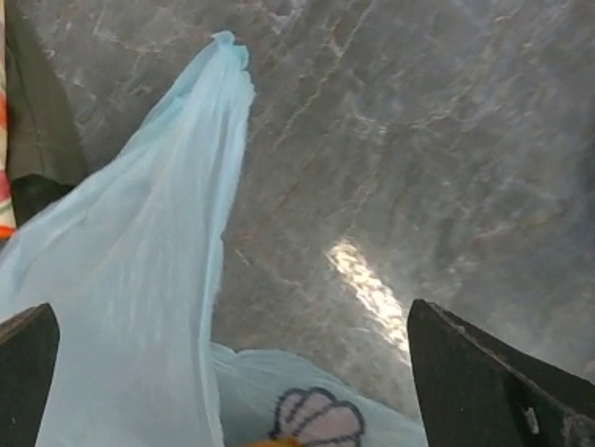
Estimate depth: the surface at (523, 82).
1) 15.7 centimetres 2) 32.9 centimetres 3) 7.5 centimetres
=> 2
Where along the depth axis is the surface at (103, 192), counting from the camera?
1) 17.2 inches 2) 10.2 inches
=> 2
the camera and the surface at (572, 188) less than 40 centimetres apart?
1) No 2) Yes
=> 2
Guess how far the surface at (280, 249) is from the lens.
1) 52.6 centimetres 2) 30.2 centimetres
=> 2
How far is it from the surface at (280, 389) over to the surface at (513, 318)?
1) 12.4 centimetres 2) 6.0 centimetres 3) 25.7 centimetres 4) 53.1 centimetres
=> 1
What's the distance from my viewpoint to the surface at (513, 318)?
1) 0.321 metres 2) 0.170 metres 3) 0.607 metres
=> 1
